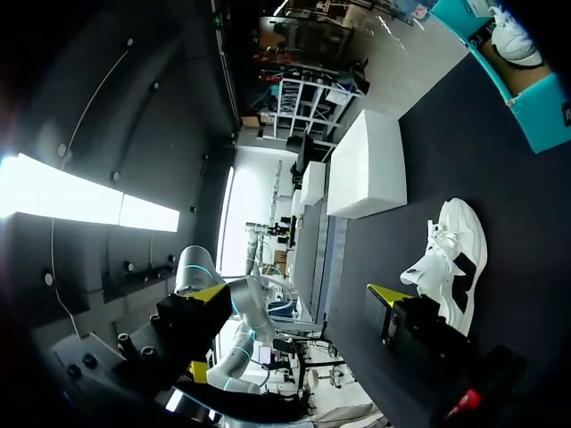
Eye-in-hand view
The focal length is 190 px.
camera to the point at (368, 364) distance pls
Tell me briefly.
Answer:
Maybe 0.48 m.
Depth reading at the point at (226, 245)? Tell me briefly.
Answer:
About 4.72 m.
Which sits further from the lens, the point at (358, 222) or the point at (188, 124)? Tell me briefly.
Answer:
the point at (188, 124)
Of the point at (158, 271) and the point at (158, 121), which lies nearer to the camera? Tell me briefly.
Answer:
The point at (158, 121) is closest.
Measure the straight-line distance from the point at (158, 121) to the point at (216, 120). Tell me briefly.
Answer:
They're about 2.04 m apart.
